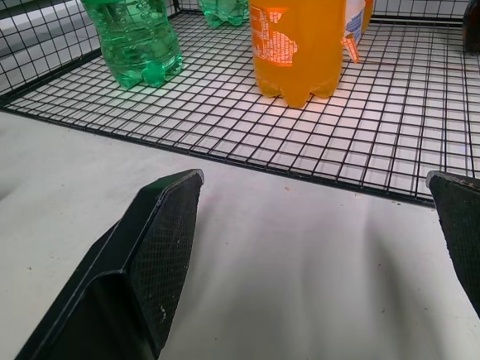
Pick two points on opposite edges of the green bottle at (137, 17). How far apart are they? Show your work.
Real size ≈ 5.6 cm
Edge pixels: (97, 29), (165, 10)
Apparent size = sqrt((165 - 97)^2 + (29 - 10)^2) = 71 px
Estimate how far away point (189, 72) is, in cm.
28.8
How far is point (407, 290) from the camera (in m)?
0.12
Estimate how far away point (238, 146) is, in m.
0.20
